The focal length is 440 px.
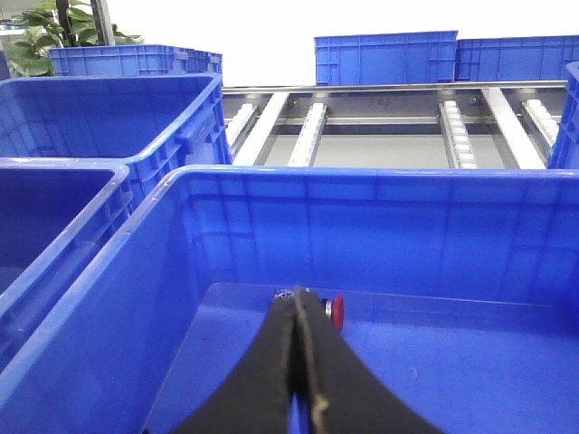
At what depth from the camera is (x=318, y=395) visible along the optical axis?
0.07 metres

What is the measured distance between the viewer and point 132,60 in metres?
1.54

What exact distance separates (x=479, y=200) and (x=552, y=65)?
1.48 meters

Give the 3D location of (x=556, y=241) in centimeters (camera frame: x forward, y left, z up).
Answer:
(43.5, -26.1, -3.4)

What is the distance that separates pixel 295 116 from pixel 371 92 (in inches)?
7.62

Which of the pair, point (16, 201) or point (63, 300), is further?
point (16, 201)

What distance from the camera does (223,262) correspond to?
1.743 ft

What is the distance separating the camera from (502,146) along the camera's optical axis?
828 mm

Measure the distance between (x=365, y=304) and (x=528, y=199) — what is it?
199mm

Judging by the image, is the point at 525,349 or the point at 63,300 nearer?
the point at 63,300

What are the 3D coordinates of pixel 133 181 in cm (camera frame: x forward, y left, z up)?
(49.4, 16.9, 2.8)

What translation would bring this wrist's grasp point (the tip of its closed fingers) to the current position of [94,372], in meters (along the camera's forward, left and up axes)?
(0.215, 0.145, -0.091)

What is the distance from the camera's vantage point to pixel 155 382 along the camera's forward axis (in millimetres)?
421

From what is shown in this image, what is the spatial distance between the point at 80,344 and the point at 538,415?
37.4 centimetres

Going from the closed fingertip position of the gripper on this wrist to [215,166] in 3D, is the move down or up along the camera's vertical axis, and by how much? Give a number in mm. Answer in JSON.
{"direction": "up", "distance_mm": 74}

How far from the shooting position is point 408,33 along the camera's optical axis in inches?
53.05

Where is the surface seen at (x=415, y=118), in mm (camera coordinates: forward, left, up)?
(1068, -308, 210)

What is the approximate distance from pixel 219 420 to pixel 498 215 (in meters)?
0.42

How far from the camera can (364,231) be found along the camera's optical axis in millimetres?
469

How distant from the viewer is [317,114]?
1.04 meters

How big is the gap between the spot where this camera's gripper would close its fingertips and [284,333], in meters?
0.03

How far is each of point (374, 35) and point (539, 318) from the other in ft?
3.63

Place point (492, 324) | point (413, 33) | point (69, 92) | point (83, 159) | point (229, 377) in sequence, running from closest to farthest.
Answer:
point (229, 377)
point (492, 324)
point (83, 159)
point (69, 92)
point (413, 33)

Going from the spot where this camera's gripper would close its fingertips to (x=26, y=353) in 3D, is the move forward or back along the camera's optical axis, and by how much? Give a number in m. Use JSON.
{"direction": "forward", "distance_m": 0.161}

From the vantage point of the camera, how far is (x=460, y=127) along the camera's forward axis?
3.056ft

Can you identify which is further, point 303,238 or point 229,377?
point 303,238

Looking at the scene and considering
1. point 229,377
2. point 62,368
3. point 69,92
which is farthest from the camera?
point 69,92
